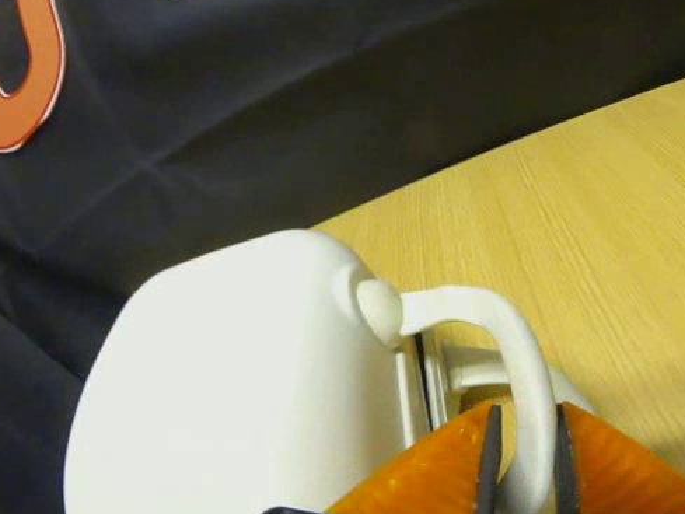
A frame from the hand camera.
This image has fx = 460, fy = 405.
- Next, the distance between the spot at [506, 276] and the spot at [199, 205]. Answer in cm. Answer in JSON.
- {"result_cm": 36.8}
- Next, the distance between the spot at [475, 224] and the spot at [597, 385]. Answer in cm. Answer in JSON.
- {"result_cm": 21.8}
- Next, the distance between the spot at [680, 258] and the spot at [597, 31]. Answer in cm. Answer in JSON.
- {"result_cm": 27.6}
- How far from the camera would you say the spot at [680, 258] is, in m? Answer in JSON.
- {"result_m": 0.248}
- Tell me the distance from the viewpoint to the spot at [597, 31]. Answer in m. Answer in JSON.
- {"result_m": 0.331}
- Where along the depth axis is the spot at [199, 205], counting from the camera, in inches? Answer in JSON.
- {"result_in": 20.4}
